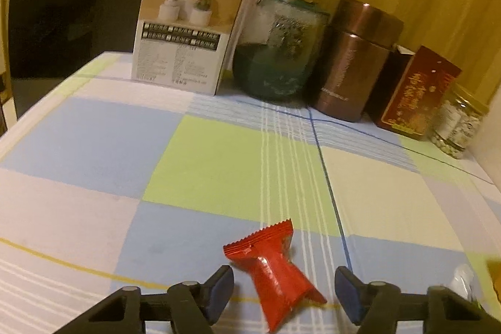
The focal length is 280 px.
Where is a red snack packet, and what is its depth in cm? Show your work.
Position in the image: (263, 254)
Edge pixels: (255, 232), (290, 311)
Size in the image = √((290 - 255)² + (311 - 232)²) = 86 px
Actual size ≈ 5.5 cm
Distance from the camera = focal length × actual size / size in the image = 280 × 5.5 / 86 = 17.9 cm
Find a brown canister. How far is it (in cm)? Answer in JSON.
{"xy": [361, 34], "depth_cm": 33.9}
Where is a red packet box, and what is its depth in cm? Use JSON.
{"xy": [412, 83], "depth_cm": 39.5}
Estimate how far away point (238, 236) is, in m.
0.207
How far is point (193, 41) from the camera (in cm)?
29.5
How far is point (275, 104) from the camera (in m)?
0.394
